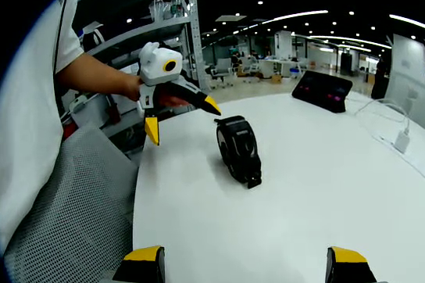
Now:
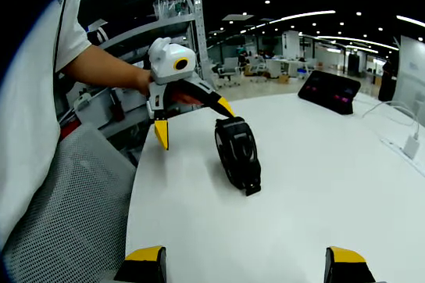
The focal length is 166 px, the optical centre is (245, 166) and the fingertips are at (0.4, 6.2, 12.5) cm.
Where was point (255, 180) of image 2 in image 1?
[256, 173]
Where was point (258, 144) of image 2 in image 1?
[257, 141]
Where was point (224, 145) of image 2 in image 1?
[227, 142]
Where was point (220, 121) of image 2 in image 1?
[220, 120]
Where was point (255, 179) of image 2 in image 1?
[255, 173]
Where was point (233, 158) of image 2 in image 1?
[235, 154]
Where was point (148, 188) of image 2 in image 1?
[151, 185]
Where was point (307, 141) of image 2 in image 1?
[302, 137]
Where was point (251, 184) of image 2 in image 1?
[252, 178]
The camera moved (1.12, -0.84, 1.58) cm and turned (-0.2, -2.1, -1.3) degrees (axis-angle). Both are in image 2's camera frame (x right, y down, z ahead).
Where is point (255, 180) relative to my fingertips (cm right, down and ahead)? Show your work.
In image 1: (256, 173)
Lens distortion: small
Without the rotation = (256, 173) rotated by (0.2, 2.1, 1.3) degrees = (262, 173)
Shift in x = 262 - 255 = 7 px, too small to triangulate
Depth by eye ~ 22.7 cm
Right of the camera = (x - centre x) * depth / focal length = (255 - 245) * 22.7 / 166 = 1.4 cm
Down from the camera = (y - centre y) * depth / focal length = (180 - 166) * 22.7 / 166 = 1.9 cm
Offset = (right, down, depth) - fingertips = (1.4, 1.9, 22.7) - (0.4, 6.2, 12.5) = (1.0, -4.3, 10.2) cm
Would closing now pinch that exact spot? no
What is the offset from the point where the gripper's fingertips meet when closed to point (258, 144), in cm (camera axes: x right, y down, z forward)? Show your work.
In image 1: (257, 141)
Lens distortion: small
Without the rotation = (257, 141) rotated by (0.2, 2.1, 1.3) degrees = (264, 141)
Shift in x = 264 - 258 = 6 px, too small to triangulate
Depth by eye ~ 33.4 cm
Right of the camera = (x - centre x) * depth / focal length = (258 - 245) * 33.4 / 166 = 2.6 cm
Down from the camera = (y - centre y) * depth / focal length = (144 - 166) * 33.4 / 166 = -4.4 cm
Offset = (right, down, depth) - fingertips = (2.6, -4.4, 33.4) - (0.4, 6.2, 12.5) = (2.2, -10.6, 20.9) cm
Would closing now pinch that exact spot? no
